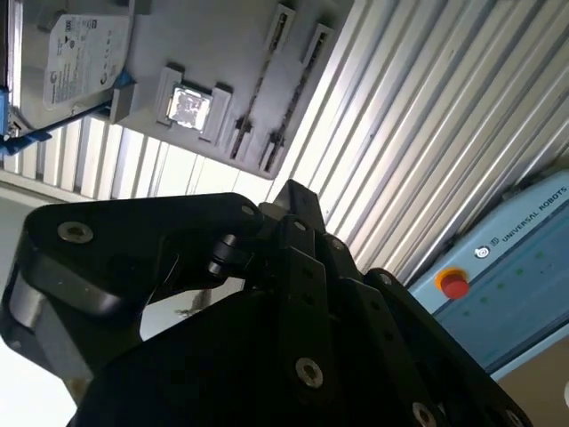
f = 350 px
<question>For the log: distance between point 268,264 and point 516,310?
A. 46.9 cm
B. 16.9 cm
C. 78.2 cm
D. 28.1 cm</question>
<answer>A. 46.9 cm</answer>
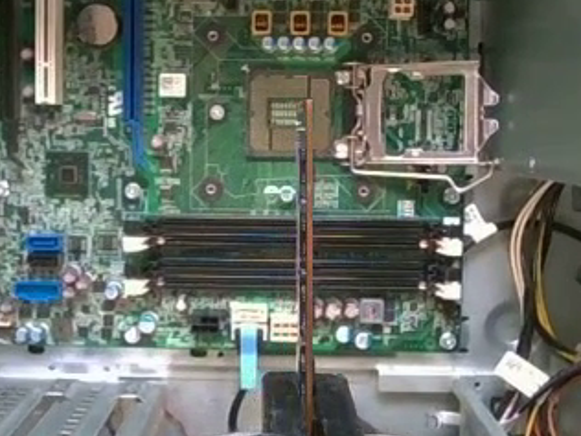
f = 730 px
<question>For the log: distance between point 473,425 and point 326,252?
A. 43.2 cm
B. 10.4 cm
C. 5.1 cm
D. 21.2 cm</question>
<answer>B. 10.4 cm</answer>
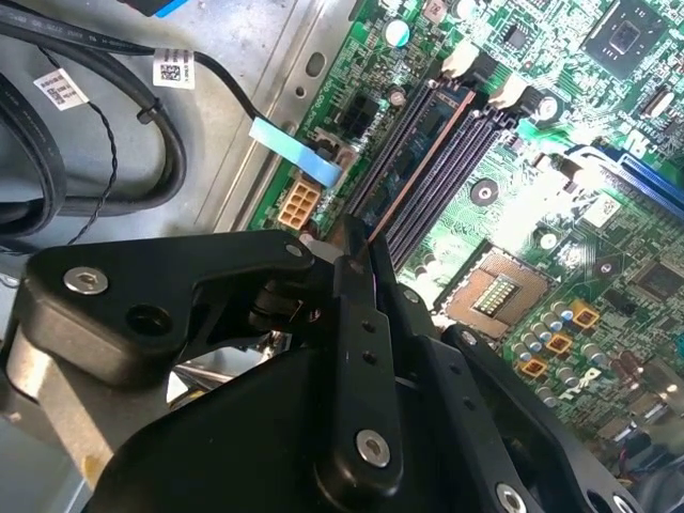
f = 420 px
<question>For the log: distance between point 347,160 and point 203,310?
A. 2.3 cm
B. 9.0 cm
C. 17.8 cm
D. 4.6 cm</question>
<answer>B. 9.0 cm</answer>
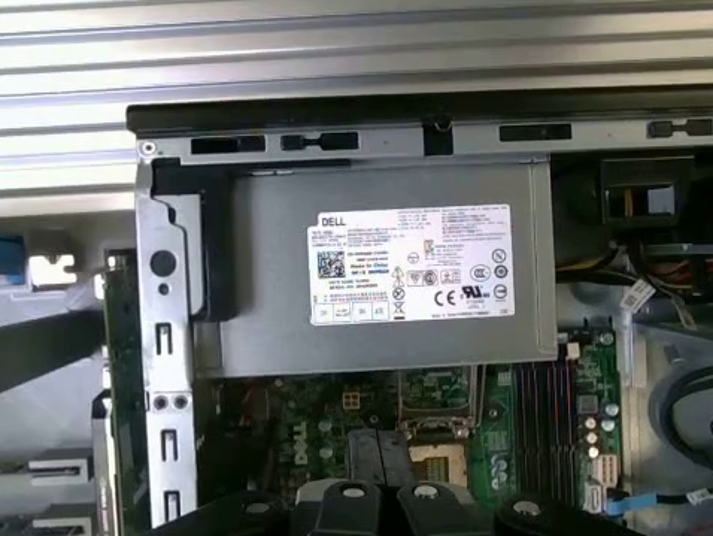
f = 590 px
<question>For the log: distance between point 246,172 and point 491,421?
A. 34.9 cm
B. 23.9 cm
C. 51.0 cm
D. 74.5 cm</question>
<answer>B. 23.9 cm</answer>
